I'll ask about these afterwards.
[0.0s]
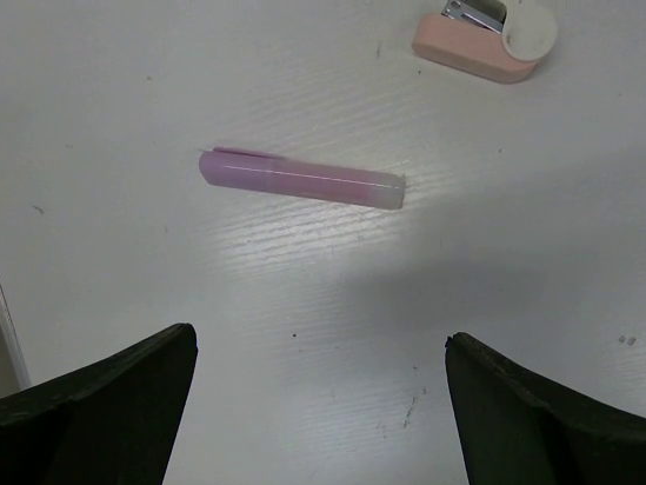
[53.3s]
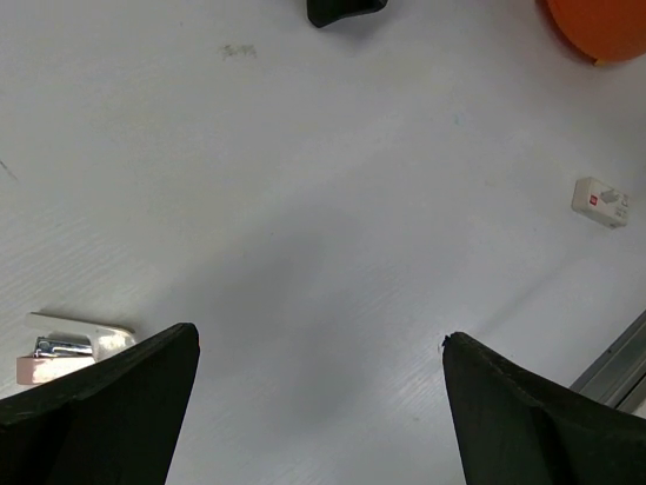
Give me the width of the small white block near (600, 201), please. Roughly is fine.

Best guess: 3 cm.

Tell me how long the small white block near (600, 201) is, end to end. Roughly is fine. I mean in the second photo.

Around 6 cm, longest side.

